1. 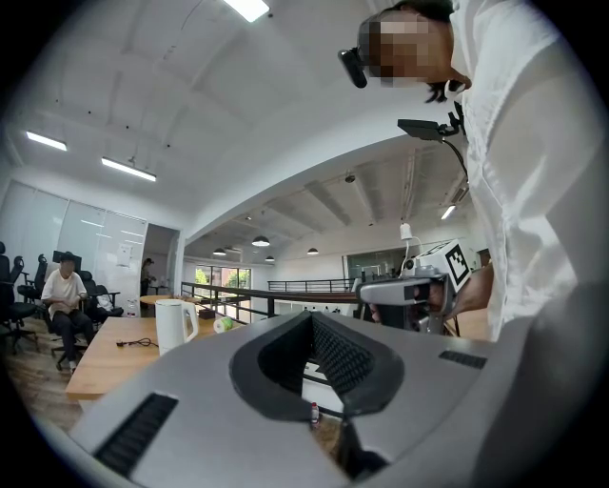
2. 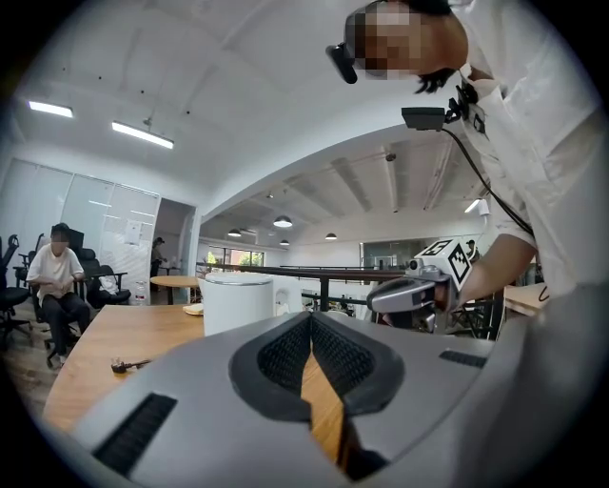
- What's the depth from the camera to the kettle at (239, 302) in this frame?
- Approx. 0.21 m
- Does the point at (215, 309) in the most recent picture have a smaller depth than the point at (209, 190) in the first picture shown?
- Yes
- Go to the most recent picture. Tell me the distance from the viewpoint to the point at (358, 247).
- Approx. 6.45 m
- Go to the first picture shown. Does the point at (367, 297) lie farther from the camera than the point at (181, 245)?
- No
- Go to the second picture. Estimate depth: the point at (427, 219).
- Approx. 5.24 m
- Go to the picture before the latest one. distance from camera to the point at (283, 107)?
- Approx. 1.87 m
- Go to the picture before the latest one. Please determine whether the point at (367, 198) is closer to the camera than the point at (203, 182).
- No
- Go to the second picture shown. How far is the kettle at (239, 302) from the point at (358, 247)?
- Approx. 6.73 m
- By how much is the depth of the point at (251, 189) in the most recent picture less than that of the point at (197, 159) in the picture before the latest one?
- 0.56 m
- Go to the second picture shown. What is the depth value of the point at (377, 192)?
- Approx. 5.00 m
